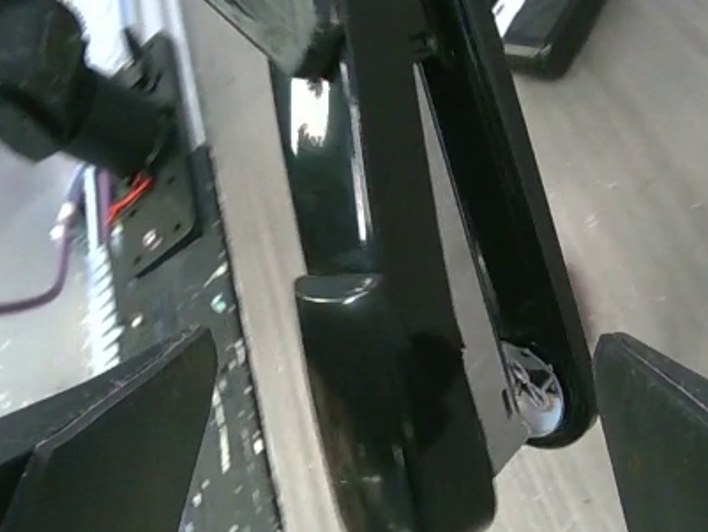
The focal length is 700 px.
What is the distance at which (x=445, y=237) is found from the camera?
0.15m

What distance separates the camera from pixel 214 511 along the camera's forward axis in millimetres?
367

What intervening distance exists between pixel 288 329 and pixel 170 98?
225 mm

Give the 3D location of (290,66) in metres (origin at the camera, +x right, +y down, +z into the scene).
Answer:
(-0.011, -0.036, 0.125)

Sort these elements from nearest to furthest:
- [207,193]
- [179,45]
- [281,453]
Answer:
[281,453] < [207,193] < [179,45]

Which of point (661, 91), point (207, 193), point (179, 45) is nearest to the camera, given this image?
point (661, 91)

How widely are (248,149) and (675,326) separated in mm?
287

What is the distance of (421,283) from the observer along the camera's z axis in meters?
0.13

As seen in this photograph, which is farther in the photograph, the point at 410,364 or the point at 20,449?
the point at 410,364

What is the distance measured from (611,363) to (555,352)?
17 millimetres

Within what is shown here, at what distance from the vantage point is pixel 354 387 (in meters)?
0.13

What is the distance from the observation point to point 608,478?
0.25 metres

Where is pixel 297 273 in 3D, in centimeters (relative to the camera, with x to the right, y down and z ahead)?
(-3.0, 0.4, 38.3)

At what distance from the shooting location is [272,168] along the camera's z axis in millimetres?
423

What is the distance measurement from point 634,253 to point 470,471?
6.25 inches

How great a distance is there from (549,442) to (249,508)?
233 millimetres

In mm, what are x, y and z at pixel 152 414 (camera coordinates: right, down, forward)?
(-33, 25, 119)

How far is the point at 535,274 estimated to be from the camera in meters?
0.15

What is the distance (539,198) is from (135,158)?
38.5cm

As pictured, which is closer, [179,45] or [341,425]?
[341,425]

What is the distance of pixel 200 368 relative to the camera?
145mm

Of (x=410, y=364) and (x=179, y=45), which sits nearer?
(x=410, y=364)

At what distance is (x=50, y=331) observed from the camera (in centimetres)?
52.7
